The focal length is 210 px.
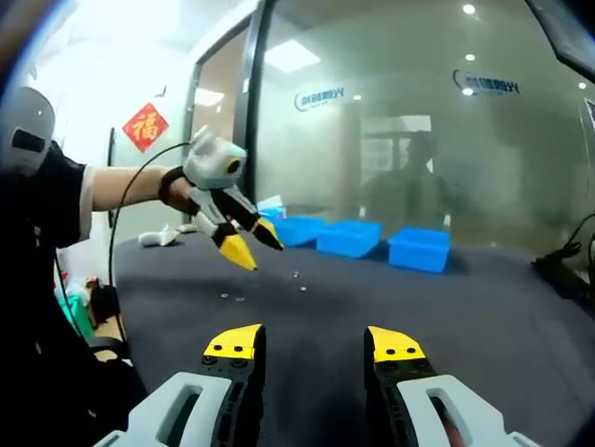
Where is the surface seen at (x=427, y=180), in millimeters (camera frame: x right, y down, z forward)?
(391, -133, 550)

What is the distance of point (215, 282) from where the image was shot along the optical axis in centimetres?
31.5

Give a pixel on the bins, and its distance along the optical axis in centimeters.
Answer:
[367, 241], 43.2 centimeters

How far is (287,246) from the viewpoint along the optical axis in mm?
539

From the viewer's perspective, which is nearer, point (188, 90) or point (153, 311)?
point (153, 311)

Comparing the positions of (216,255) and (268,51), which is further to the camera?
(268,51)

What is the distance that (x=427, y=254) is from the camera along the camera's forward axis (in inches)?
12.77

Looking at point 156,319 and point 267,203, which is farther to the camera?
point 267,203

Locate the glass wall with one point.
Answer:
[407, 111]

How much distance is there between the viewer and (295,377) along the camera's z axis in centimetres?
13.6

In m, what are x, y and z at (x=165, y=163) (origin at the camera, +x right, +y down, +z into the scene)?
(-1.124, -0.503, 1.498)

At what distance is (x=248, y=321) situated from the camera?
0.215 meters

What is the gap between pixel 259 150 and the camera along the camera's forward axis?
1012 mm

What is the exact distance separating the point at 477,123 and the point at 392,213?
0.419 meters

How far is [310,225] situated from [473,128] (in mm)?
581

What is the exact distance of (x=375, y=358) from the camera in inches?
2.76

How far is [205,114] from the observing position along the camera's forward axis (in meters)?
1.488

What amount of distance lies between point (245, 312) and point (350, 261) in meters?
0.250

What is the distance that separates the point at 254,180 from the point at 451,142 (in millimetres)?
890
